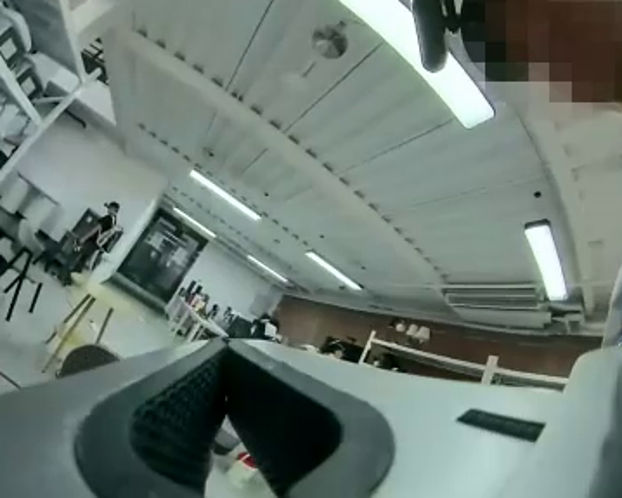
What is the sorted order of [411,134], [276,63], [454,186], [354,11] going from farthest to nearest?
1. [454,186]
2. [411,134]
3. [276,63]
4. [354,11]

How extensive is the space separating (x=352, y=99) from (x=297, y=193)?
172.0cm

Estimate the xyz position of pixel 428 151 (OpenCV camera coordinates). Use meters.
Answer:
(1.001, -0.762, 2.110)

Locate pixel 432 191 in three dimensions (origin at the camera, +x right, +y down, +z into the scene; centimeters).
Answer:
(117.1, -51.3, 250.1)

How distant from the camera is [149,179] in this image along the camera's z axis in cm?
409.7

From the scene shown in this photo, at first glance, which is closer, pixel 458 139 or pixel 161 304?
pixel 458 139

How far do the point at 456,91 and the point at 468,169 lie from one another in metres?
1.049

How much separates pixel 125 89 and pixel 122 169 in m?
1.887

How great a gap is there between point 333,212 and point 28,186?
17.166 ft

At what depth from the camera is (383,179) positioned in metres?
2.630

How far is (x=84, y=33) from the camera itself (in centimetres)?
108.8

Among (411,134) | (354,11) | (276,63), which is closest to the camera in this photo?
(354,11)

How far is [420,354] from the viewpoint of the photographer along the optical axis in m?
3.644

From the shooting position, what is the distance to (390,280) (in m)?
4.768

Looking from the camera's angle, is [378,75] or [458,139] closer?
[378,75]

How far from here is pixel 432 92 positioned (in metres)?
1.633

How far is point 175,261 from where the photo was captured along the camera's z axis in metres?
4.949

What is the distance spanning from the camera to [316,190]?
325.8cm

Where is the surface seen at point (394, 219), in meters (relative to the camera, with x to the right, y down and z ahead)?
(0.981, -0.330, 3.155)

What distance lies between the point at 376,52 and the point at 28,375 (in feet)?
10.376

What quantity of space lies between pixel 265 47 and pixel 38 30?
5.285 ft

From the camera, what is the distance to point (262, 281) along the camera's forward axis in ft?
19.873
